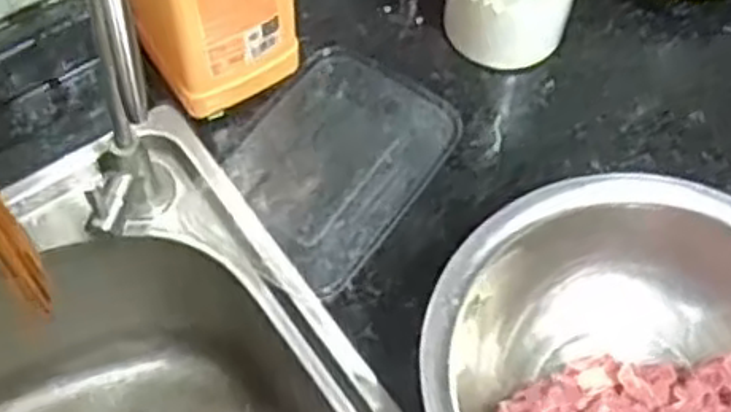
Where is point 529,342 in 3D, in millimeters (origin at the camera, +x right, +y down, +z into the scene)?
(94, 79, 545)

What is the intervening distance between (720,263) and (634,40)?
211mm

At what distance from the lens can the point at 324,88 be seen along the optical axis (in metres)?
0.637

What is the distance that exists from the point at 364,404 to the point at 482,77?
0.248 metres

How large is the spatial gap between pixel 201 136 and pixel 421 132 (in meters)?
0.146

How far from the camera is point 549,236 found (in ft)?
1.777

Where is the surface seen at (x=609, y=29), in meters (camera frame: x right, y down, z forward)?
(0.170, -0.123, 0.679)

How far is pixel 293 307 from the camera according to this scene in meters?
0.571

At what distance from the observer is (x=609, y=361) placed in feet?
1.760

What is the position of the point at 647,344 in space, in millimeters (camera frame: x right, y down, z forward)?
(160, 79, 544)

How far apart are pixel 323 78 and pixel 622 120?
20.1cm

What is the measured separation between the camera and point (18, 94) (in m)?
0.616

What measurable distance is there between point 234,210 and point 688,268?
0.891 ft

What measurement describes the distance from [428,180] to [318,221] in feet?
0.254

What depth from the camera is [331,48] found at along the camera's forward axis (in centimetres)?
64.9

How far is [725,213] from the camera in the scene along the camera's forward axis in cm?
52.3

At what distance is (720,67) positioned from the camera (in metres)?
0.673

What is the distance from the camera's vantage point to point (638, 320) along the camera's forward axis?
1.789ft
